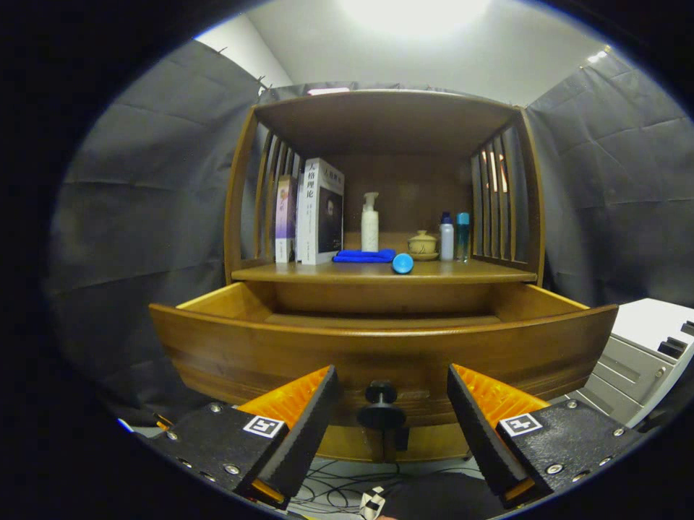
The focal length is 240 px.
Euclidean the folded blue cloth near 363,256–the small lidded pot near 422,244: 17.2 centimeters.
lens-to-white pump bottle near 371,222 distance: 68.9 centimeters.
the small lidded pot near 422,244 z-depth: 64.3 centimeters.
